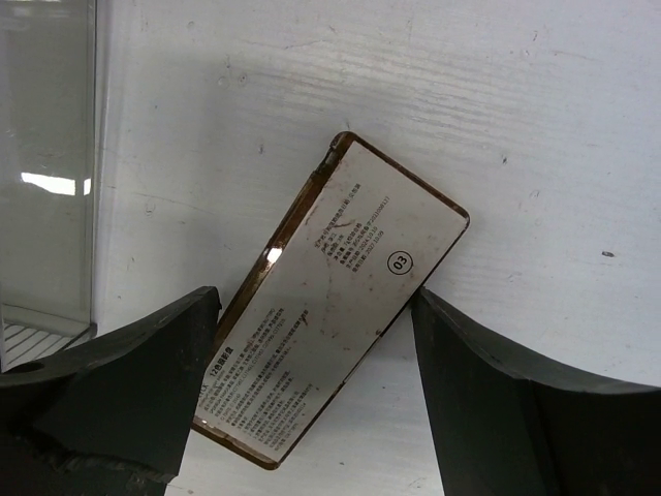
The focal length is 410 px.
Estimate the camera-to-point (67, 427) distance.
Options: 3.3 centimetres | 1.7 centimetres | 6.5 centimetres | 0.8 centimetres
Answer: 6.5 centimetres
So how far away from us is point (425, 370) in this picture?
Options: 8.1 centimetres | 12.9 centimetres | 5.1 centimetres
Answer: 12.9 centimetres
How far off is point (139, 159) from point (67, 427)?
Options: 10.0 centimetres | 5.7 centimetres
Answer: 10.0 centimetres
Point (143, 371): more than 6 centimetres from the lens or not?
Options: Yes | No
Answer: Yes
